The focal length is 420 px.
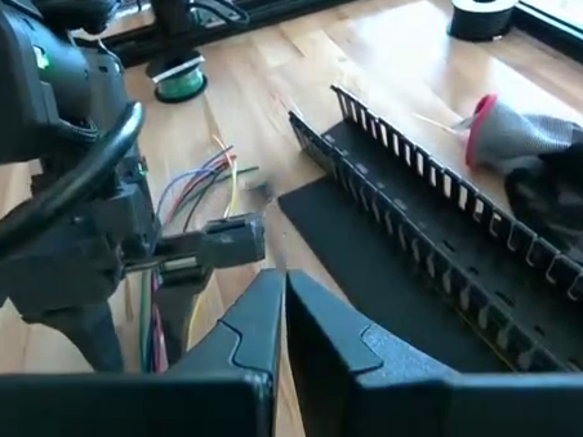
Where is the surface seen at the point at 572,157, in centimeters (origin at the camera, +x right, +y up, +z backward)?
(19.1, 4.2, -30.8)

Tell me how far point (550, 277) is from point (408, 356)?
9.82 inches

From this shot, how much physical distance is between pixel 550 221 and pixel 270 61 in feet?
1.16

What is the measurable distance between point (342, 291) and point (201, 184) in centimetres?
16.7

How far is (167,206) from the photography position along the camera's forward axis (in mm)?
368

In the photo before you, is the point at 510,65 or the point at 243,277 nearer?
the point at 243,277

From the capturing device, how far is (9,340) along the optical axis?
0.29 m

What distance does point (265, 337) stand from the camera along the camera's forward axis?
6.8cm

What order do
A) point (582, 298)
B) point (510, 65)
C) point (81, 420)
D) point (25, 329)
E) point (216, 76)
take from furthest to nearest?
point (216, 76) > point (510, 65) > point (25, 329) > point (582, 298) > point (81, 420)

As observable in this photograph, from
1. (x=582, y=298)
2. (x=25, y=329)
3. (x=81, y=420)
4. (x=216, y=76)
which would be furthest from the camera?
(x=216, y=76)

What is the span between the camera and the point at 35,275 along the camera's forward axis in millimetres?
172

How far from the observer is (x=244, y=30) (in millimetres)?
571

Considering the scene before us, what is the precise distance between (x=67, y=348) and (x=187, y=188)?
6.62 inches

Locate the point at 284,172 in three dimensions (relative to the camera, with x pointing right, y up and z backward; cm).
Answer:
(-0.7, 4.2, -38.2)

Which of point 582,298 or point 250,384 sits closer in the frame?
point 250,384

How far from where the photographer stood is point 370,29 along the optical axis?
539mm

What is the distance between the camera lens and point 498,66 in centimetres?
45.6

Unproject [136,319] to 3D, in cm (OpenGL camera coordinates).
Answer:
(-11.4, -7.4, -29.5)

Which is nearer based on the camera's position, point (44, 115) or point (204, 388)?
point (204, 388)

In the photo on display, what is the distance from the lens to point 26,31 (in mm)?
145

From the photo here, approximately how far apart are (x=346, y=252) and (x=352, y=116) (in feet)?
0.48

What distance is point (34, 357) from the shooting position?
28.0 centimetres

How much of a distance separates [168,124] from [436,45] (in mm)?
319
